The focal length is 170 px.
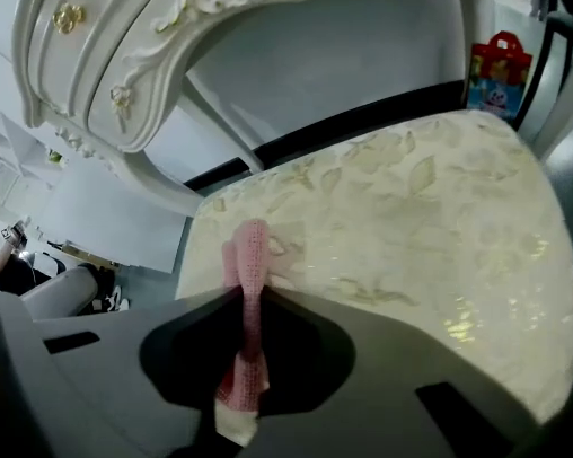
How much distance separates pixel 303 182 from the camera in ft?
0.420

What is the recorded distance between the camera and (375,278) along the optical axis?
0.087 meters

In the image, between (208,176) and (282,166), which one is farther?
(208,176)

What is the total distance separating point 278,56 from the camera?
14.24 inches

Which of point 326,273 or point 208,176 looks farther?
point 208,176

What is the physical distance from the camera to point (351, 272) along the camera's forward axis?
0.306 ft

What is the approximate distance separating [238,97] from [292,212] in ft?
1.993

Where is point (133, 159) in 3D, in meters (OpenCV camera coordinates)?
(-0.296, -0.130, 0.233)

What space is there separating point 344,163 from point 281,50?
52.2 cm

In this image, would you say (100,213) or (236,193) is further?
(100,213)

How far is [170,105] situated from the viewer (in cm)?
14.2

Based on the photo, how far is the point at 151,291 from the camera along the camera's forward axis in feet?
2.982

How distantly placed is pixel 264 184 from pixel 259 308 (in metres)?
0.100

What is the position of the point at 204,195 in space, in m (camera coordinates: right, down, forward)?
(-0.506, -0.201, 0.962)

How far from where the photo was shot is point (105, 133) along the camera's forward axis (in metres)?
0.136

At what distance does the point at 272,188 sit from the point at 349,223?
0.229ft

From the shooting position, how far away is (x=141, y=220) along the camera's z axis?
0.722 metres
